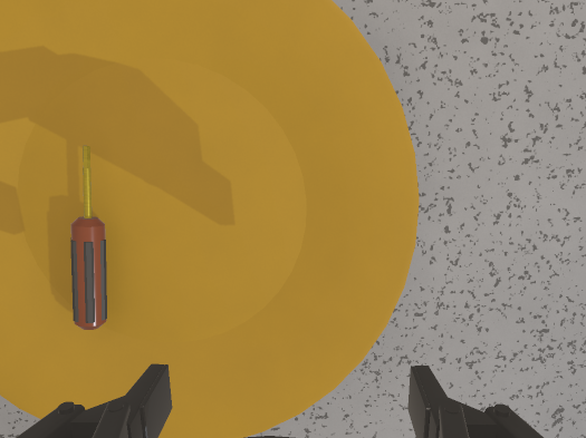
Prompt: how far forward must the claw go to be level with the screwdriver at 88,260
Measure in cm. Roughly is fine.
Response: 6 cm.

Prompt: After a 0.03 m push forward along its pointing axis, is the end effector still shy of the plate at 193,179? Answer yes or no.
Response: Yes

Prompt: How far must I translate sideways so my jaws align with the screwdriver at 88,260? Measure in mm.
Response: I'd say 96 mm to the left.

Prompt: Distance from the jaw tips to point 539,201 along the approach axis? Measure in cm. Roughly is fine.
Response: 9 cm in the pointing direction.

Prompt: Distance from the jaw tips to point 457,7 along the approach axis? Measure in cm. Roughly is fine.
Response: That'd be 9 cm.

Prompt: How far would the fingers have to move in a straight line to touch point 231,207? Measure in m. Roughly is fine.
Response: 0.10 m away.

